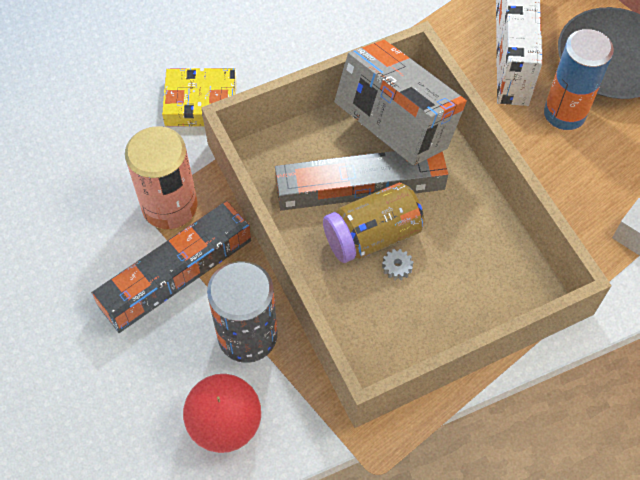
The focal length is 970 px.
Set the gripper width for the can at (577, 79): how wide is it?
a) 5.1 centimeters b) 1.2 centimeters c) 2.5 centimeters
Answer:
a
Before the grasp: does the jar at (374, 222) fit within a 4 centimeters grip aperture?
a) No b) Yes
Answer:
a
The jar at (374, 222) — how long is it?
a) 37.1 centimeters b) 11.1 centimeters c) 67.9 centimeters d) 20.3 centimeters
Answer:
b
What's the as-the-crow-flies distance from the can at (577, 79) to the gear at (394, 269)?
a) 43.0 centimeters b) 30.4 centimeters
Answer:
b
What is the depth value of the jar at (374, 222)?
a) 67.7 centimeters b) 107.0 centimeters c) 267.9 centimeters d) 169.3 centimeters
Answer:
b
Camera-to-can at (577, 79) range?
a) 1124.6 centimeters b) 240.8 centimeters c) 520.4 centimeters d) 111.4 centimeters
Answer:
d
